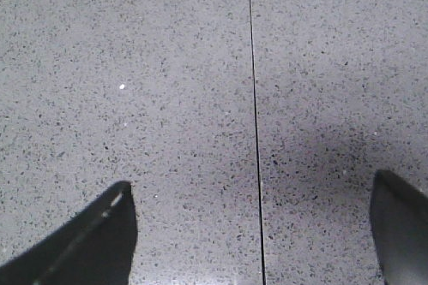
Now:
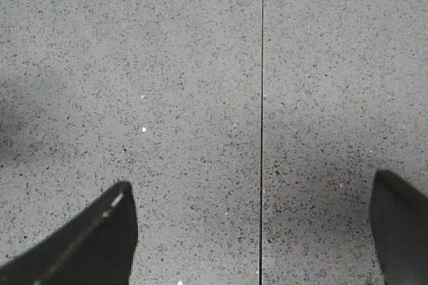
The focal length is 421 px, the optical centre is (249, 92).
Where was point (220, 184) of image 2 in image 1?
[213, 179]
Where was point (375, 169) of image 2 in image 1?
[380, 152]
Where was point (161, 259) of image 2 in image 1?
[155, 265]
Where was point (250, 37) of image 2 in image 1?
[237, 13]
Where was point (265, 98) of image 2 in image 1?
[257, 82]
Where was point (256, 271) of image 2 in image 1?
[259, 271]
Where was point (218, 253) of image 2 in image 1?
[216, 254]
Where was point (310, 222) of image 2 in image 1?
[314, 213]
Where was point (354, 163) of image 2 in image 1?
[358, 147]
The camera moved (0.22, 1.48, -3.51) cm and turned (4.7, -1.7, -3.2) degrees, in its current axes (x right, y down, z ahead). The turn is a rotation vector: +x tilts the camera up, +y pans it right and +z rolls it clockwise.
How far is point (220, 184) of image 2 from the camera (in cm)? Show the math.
In image 1: (213, 179)
Lens distortion: small
With the camera's turn undone = (213, 179) rotated by (-4.7, 1.7, 3.2) degrees = (219, 214)
Parallax in y = 214 − 184 = 30 px
Pixels from centre = 214 − 92 = 122 px
Depth = (focal length × move down − pixels from centre × move ahead) ÷ parallax = (421 × 1.48 − 122 × (-3.51)) ÷ 30 = (623.08 − (-428.22)) ÷ 30 = 1051.3 ÷ 30 = 35.0 cm
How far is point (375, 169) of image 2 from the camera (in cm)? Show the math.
In image 1: (380, 152)
Lens distortion: small
With the camera's turn undone = (380, 152) rotated by (-4.7, 1.7, 3.2) degrees = (391, 196)
Parallax in y = 196 − 169 = 27 px
Pixels from centre = 196 − 92 = 104 px
Depth = (focal length × move down − pixels from centre × move ahead) ÷ parallax = (421 × 1.48 − 104 × (-3.51)) ÷ 27 = (623.08 − (-365.04)) ÷ 27 = 988.12 ÷ 27 = 36.6 cm
